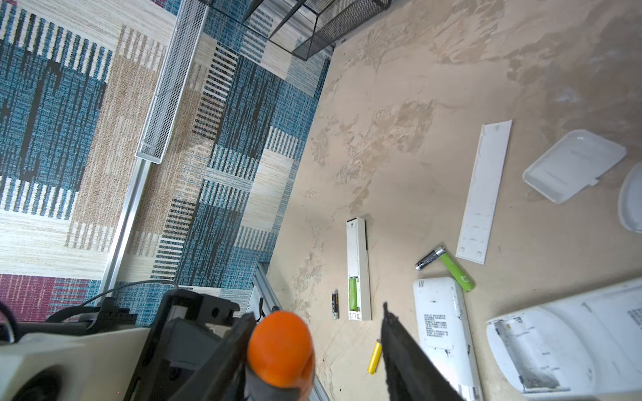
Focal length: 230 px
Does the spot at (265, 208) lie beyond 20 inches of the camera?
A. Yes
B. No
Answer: A
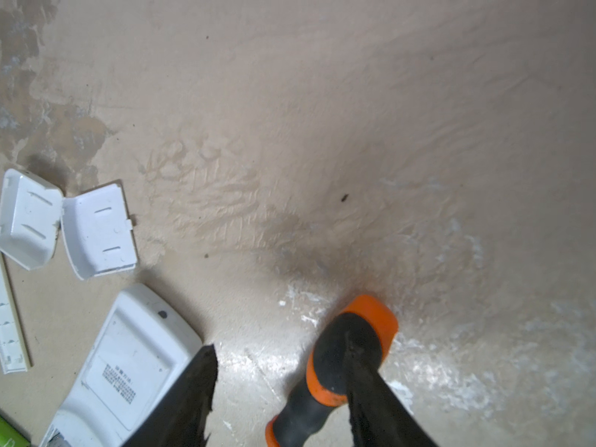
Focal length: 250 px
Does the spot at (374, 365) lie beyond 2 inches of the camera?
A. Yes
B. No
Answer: A
